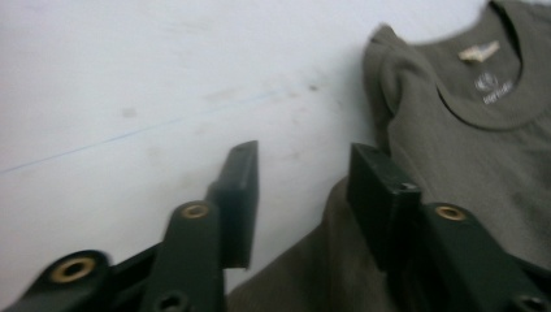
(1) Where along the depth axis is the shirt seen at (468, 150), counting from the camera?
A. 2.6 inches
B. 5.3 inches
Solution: B
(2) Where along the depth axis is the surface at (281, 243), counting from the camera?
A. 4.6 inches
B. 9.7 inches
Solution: A
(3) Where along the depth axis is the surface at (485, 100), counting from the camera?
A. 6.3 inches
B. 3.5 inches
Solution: A
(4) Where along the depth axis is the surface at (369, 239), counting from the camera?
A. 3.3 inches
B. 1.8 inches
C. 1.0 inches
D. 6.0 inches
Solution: A
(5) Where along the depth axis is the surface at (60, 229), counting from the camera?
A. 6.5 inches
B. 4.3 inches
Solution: B
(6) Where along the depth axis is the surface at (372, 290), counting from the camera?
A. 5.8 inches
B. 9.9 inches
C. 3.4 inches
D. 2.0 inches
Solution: C
